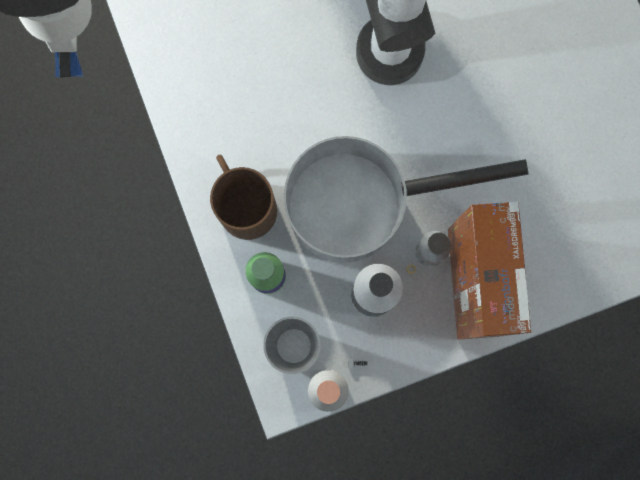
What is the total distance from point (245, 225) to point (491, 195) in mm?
367

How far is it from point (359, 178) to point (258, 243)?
0.18 meters

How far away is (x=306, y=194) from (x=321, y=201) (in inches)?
0.97

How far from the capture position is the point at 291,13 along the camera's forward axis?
1413 millimetres

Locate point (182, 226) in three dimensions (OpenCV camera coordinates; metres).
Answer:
(-0.333, -0.033, 2.249)

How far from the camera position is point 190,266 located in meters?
2.24

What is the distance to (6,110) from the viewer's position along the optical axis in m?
2.29

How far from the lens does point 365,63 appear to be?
1.37 m

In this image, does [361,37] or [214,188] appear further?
[361,37]

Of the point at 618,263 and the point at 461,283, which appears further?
the point at 618,263

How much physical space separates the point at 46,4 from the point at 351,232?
25.20 inches

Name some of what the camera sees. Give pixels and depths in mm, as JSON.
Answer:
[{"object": "cup", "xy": [291, 345], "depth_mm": 1346}, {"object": "bottle", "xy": [328, 390], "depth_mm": 1206}]

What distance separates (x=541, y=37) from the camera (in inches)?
55.41

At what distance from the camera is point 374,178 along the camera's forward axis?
1377 mm

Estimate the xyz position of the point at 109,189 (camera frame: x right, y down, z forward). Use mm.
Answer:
(-512, -123, 2261)

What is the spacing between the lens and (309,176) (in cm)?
137.7

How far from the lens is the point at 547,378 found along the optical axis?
86.61 inches
